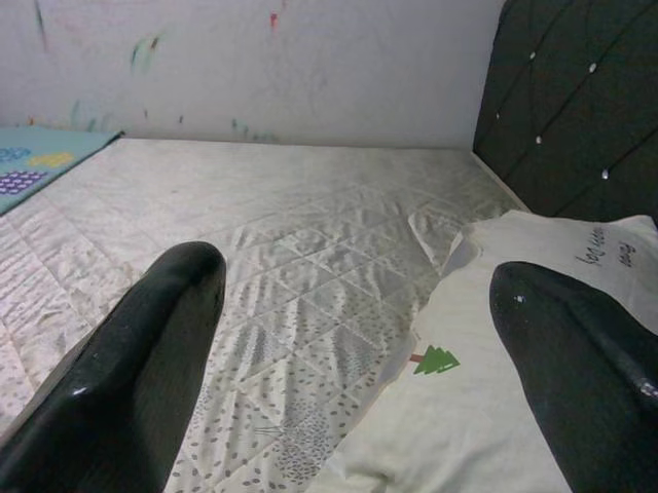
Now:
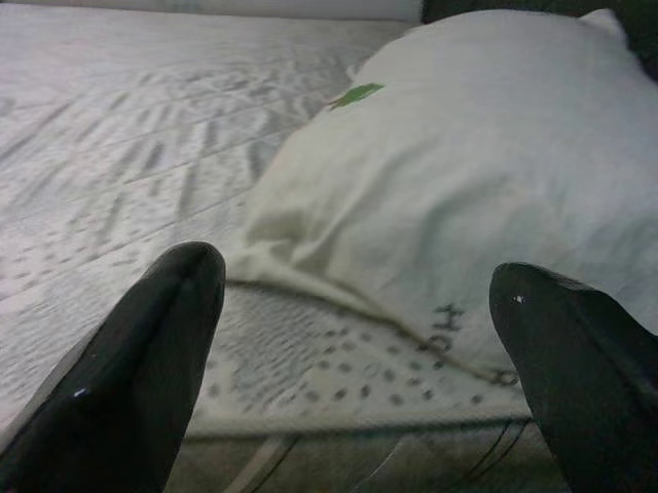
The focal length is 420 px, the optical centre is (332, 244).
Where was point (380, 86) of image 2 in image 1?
[455, 362]
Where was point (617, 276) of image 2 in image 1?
out of view
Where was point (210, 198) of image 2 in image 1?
[308, 404]
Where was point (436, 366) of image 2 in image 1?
out of view
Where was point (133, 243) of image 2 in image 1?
[254, 458]
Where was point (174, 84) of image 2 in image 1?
[264, 247]
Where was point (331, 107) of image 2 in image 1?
[415, 366]
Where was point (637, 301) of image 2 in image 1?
out of view
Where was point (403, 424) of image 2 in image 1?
out of view
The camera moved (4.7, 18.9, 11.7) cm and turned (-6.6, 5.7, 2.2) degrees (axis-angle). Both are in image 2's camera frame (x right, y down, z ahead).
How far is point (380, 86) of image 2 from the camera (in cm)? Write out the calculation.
In image 1: (455, 362)
Lens distortion: small
Without the rotation = (455, 362) rotated by (6.6, -5.7, -2.2) degrees = (412, 305)
Shift in y = 305 − 86 = 219 px
Pixels from centre = 305 − 244 = 61 px
Depth = (focal length × move down − pixels from centre × move ahead) / shift = (420 × 18.9 − 61 × 11.7) / 219 = (7938 − 713.7) / 219 = 7224.3 / 219 = 33.0 cm
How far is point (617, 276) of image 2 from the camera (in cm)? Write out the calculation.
In image 1: out of view, so can't triangulate
Depth ≈ 21.7 cm
